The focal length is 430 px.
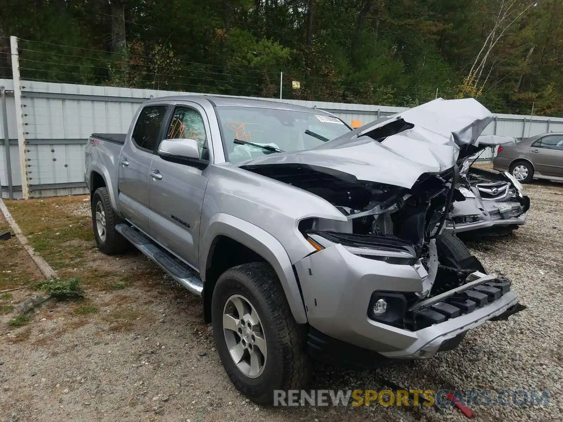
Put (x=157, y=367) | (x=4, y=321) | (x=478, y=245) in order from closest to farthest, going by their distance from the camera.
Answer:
(x=157, y=367) < (x=4, y=321) < (x=478, y=245)

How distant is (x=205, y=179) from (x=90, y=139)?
352cm

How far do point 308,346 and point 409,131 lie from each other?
1.54 m

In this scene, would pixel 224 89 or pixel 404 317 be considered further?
pixel 224 89

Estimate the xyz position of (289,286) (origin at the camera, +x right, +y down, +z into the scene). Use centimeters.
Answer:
(4, 40, 229)

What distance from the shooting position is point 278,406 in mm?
2607

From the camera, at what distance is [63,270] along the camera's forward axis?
15.9 ft

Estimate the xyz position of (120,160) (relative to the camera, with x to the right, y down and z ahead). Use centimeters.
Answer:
(-177, -55, 470)

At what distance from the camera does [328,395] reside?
2750 mm

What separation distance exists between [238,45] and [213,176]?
590 inches

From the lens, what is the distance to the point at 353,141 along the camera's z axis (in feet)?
9.59

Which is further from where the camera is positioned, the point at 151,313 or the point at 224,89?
the point at 224,89

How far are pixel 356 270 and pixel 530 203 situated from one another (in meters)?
9.04

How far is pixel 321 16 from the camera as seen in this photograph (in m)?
23.3

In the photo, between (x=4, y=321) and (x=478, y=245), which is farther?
(x=478, y=245)

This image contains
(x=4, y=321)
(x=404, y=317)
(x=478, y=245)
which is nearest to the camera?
(x=404, y=317)

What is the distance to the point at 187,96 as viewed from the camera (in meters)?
4.03

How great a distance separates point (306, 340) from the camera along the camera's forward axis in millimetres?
2396

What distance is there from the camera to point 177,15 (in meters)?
15.6

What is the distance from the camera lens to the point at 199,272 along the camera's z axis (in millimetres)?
3184

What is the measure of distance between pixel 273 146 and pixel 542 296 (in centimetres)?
327

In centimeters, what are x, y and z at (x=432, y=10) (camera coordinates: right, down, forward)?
(1027, -1361, 2906)

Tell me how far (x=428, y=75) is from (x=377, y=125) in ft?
86.4
